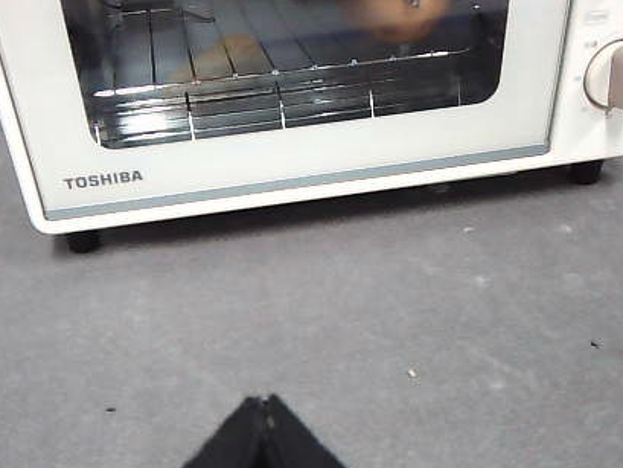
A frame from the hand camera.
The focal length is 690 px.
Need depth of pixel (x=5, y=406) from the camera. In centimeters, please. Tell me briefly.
The depth is 30.2cm.
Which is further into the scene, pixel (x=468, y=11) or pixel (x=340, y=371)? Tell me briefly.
It's pixel (x=468, y=11).
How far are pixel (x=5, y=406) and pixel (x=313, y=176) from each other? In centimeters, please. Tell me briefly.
It's about 20.5cm.
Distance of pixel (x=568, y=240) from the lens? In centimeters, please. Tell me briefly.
Looks like 40.2cm.
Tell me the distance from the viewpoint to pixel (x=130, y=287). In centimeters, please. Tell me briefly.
38.0cm or so.
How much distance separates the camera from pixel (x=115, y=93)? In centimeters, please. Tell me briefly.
Its depth is about 35.2cm.
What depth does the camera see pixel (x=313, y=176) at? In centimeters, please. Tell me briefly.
It's about 40.2cm away.
